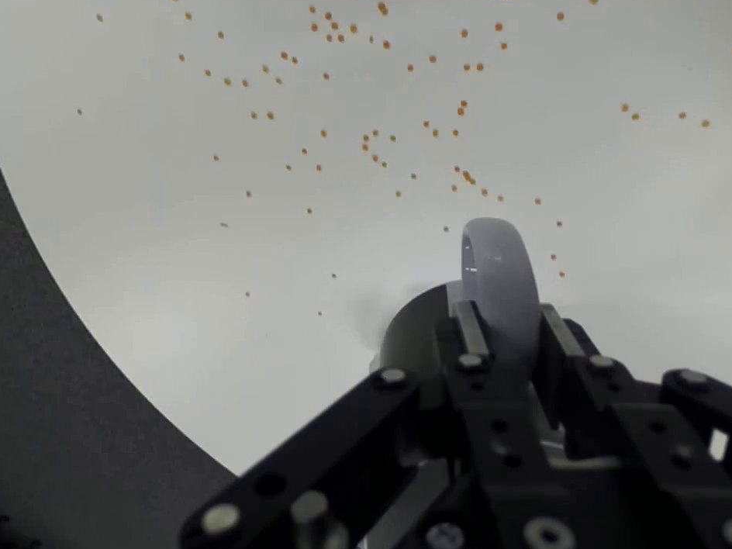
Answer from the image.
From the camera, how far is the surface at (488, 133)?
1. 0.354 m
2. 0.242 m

1

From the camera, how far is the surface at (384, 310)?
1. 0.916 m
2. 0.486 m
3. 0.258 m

2

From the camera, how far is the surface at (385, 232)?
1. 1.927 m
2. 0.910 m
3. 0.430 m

3

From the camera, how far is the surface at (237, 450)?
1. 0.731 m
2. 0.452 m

1

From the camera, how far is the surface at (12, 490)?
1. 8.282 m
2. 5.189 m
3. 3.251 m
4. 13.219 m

3

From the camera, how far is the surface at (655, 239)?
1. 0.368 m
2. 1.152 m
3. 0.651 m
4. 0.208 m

1

